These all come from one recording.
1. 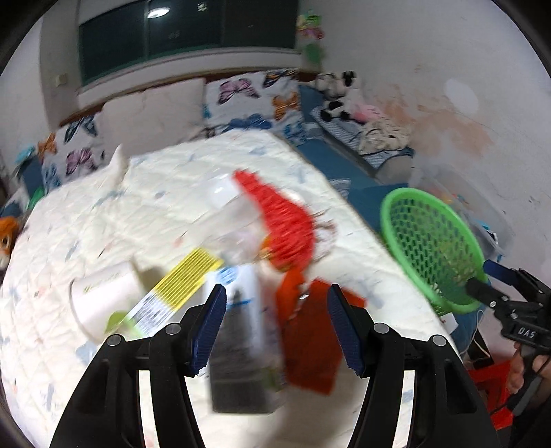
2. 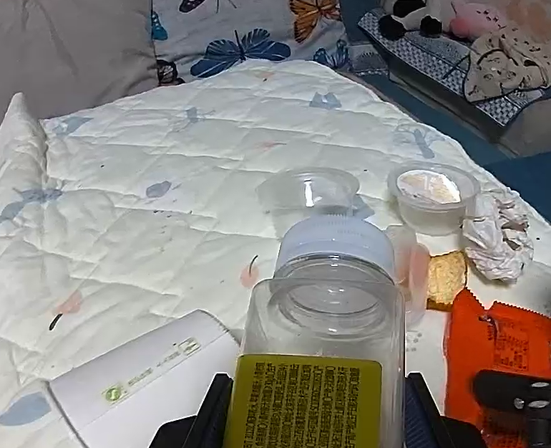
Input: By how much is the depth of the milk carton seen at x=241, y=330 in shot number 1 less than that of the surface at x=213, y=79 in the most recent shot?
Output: 16.7 in
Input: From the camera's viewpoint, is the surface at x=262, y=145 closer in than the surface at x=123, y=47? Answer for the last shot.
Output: yes
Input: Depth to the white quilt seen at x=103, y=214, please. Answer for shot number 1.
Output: about 11.1 in
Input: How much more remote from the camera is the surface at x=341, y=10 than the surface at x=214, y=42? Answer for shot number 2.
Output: about 8.9 in
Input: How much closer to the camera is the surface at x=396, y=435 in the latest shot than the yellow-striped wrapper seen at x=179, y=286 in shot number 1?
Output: 2.8 in
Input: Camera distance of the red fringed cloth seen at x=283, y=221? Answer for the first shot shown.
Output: about 7.1 in
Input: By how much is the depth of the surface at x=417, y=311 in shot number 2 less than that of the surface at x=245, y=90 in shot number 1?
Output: 26.0 in
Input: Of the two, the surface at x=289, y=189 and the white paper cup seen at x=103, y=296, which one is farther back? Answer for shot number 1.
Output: the surface at x=289, y=189
